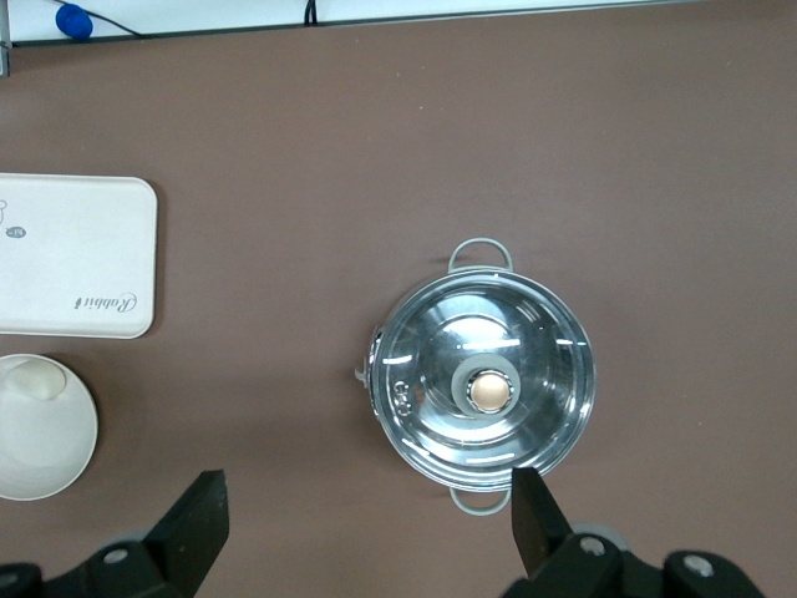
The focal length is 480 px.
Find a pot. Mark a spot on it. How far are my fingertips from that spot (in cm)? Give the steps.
Where the fingertips would meet: at (369, 476), depth ≈ 16.4 cm
Pot: at (477, 376), depth ≈ 48.2 cm
Ahead = object depth - fingertip depth = 48.2 - 16.4 = 31.8 cm
Right of the fingertips ≈ 8.7 cm
Down from the fingertips ≈ 1.6 cm
Straight-line distance = √(ahead² + right² + down²) = √(31.8² + 8.7² + 1.6²) = 33.0 cm
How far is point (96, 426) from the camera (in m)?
0.655
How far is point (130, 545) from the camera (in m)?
0.108
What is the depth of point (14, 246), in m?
0.661
